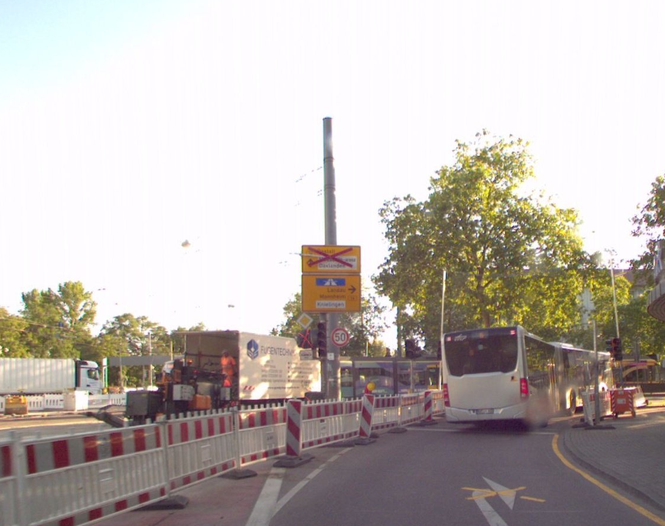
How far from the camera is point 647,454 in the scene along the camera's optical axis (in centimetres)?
957

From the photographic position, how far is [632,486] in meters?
6.98

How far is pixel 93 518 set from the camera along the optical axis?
566 cm

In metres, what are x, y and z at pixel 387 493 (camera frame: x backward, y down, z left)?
(-7.32, 3.04, -0.74)

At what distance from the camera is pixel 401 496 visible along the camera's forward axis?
23.1 ft

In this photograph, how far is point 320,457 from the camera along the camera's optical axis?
10896 millimetres

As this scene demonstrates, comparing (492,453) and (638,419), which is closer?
(492,453)

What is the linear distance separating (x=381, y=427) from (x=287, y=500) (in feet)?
29.7

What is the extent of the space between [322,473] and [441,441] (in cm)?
559

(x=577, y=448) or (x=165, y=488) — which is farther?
(x=577, y=448)

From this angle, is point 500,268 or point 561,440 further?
point 500,268

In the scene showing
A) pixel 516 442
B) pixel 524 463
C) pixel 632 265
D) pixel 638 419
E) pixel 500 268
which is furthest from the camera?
pixel 632 265

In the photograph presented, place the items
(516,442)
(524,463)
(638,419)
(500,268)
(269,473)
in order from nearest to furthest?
(269,473) → (524,463) → (516,442) → (638,419) → (500,268)

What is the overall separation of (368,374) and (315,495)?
32.2m

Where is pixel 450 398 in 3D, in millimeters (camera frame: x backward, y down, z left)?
(-15840, 3774, -3414)

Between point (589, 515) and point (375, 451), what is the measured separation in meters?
6.38

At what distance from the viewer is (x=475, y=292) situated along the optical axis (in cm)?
2907

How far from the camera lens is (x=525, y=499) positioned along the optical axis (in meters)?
6.75

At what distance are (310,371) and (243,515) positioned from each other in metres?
19.6

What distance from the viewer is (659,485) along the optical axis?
22.5 feet

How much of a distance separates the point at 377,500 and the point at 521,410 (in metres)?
9.26

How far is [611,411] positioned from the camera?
19718mm

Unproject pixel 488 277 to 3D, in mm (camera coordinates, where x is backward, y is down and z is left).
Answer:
(-31153, 744, -8681)
